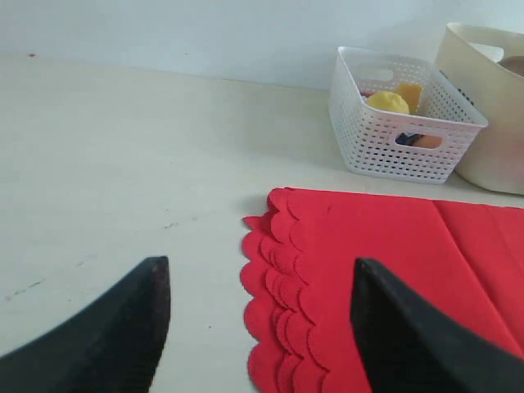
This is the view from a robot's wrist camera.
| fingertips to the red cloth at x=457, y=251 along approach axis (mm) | 244 |
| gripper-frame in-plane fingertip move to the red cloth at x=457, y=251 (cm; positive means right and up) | 18.9, -13.3 |
